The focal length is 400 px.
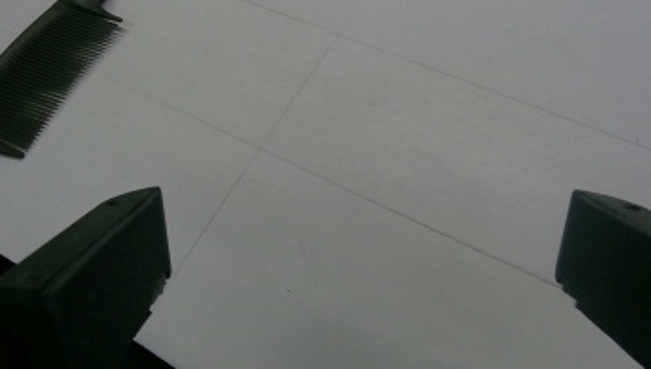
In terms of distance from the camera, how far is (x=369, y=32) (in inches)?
9.76

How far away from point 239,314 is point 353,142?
10.4 cm

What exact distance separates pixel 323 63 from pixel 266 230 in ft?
0.35

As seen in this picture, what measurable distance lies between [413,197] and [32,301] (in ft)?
0.55

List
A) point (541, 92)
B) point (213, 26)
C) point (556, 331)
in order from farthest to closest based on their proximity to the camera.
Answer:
point (213, 26), point (541, 92), point (556, 331)

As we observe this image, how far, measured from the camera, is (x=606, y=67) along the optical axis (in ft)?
0.76

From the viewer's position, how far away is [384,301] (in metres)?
0.18

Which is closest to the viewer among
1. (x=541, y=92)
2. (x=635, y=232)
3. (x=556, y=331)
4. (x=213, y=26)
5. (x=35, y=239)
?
(x=635, y=232)

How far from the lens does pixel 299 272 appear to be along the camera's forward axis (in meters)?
0.19

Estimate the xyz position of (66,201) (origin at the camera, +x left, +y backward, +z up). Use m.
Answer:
(0.134, -0.205, -0.009)

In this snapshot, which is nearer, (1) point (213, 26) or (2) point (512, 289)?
(2) point (512, 289)

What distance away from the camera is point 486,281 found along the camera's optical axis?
18.2 centimetres

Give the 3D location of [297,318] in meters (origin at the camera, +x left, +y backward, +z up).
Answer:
(0.012, -0.178, -0.060)

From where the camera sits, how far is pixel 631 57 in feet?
0.77

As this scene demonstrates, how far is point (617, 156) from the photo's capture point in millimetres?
208

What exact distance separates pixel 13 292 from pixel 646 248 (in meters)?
0.10

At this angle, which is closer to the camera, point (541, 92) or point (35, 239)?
point (35, 239)

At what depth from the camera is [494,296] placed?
180 millimetres

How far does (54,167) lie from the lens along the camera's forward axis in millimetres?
214

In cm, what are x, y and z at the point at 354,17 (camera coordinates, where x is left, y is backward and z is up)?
(-1.9, -25.4, 10.7)

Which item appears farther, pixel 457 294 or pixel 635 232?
pixel 457 294

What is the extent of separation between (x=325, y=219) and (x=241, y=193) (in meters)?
0.05

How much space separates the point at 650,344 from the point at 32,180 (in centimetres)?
25.8
